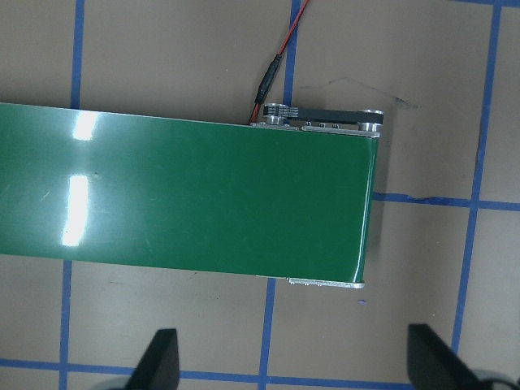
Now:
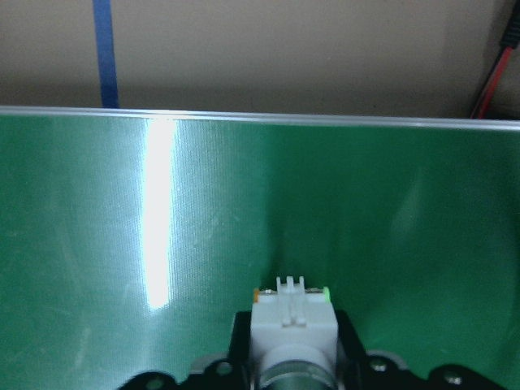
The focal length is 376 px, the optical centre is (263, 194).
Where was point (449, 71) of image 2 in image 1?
[237, 112]
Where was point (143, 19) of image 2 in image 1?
[96, 77]
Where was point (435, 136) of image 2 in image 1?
[210, 128]
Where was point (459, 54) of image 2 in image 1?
[241, 105]
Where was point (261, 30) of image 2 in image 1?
[153, 87]
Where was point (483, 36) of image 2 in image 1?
[250, 98]
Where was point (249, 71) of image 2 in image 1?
[147, 105]
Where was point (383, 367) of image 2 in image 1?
on the gripper
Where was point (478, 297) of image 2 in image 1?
[233, 199]
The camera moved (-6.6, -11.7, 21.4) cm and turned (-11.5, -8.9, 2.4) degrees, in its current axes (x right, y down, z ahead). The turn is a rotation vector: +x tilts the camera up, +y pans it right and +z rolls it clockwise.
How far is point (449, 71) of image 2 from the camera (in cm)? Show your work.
Match in image 1: (237, 112)
Lens distortion: small
With the camera's turn undone = (237, 112) rotated by (11.5, 8.9, -2.4) degrees = (291, 28)
Shift in x = 291 - 449 = -158 px
Pixels from centre = 291 - 263 = 28 px
Depth = (focal length * move right - pixels from centre * move ahead) / shift = (376 * (-6.6) - 28 * 21.4) / (-158) = (-2481.6 - 599.2) / (-158) = -3080.8 / (-158) = 19.5 cm
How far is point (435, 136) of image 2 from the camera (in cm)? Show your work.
Match in image 1: (210, 128)
Lens distortion: small
With the camera's turn undone = (210, 128) rotated by (11.5, 8.9, -2.4) degrees = (263, 48)
Shift in x = 263 - 435 = -172 px
Pixels from centre = 263 - 263 = 0 px
Depth = (focal length * move right - pixels from centre * move ahead) / shift = (376 * (-6.6) - 0 * 21.4) / (-172) = (-2481.6 - 0) / (-172) = -2481.6 / (-172) = 14.4 cm
